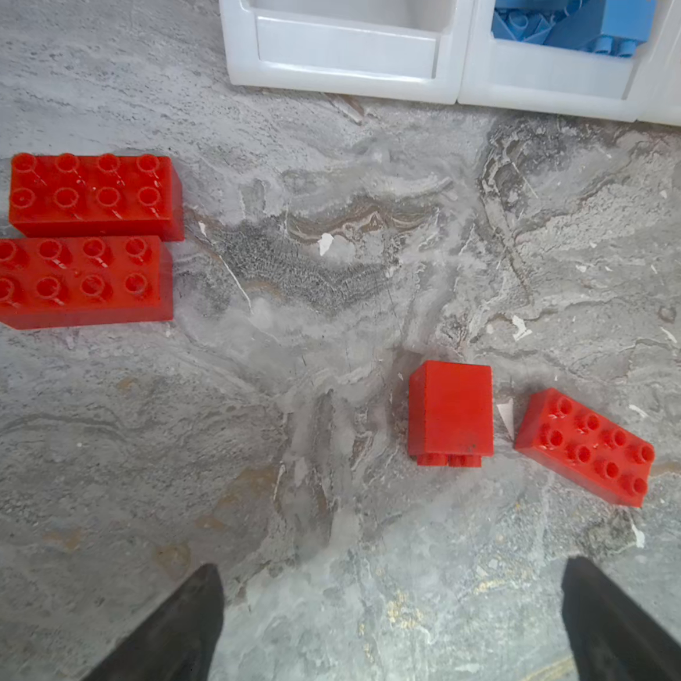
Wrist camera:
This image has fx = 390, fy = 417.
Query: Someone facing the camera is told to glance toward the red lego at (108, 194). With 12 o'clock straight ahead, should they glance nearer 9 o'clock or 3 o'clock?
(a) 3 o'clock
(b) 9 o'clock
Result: a
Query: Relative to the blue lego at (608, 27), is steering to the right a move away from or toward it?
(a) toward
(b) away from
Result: a
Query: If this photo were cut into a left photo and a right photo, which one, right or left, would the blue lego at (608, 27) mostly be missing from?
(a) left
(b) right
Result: a
